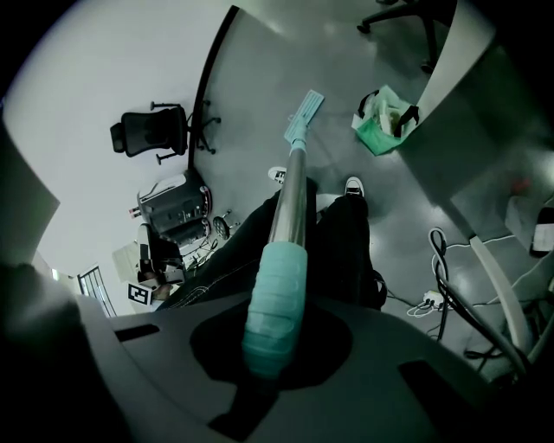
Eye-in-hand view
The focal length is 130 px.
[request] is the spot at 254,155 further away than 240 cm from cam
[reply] No.
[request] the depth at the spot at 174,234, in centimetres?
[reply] Around 207.1 cm.
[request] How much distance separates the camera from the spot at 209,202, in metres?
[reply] Around 1.947 m.
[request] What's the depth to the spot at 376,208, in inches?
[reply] Around 25.2 in.
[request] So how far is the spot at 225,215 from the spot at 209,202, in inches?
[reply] Around 17.4 in.
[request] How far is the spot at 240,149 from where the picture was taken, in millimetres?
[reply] Around 1138 mm.
